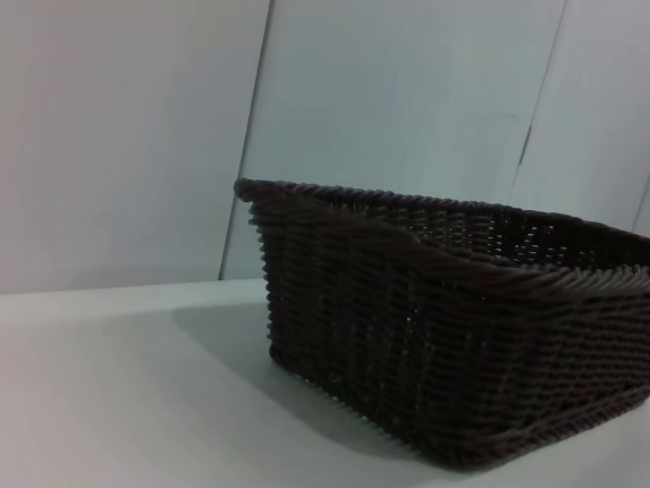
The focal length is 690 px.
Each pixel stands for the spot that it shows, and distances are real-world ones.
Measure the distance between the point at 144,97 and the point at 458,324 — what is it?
30.6 centimetres

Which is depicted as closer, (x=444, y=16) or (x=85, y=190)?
(x=85, y=190)

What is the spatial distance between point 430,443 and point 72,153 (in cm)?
32.3

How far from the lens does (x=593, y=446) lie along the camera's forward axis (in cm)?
46.3

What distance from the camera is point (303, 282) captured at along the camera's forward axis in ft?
1.435

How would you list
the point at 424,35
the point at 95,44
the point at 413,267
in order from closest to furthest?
the point at 413,267, the point at 95,44, the point at 424,35

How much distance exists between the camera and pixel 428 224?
0.608 metres

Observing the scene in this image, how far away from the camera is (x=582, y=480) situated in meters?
0.412

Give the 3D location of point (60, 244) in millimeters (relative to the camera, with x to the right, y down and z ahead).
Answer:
(-200, 0, 525)

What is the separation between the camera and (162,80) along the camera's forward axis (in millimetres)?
530

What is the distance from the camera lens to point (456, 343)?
0.363m

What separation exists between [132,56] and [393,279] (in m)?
0.272

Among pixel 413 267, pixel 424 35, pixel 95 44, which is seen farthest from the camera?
pixel 424 35

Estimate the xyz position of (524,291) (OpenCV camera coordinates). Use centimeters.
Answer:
(9.4, 2.2, 33.0)

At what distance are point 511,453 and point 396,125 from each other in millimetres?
369

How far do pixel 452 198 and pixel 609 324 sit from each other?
385mm

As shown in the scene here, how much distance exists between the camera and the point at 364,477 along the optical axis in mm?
365

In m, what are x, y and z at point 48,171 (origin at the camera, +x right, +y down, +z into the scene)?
(-0.199, -0.052, 0.499)

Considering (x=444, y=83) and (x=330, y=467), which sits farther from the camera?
(x=444, y=83)

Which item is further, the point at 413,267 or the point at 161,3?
the point at 161,3

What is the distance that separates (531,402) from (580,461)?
0.080 metres

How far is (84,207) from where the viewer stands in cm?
52.6

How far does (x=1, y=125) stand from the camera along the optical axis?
1.533 feet
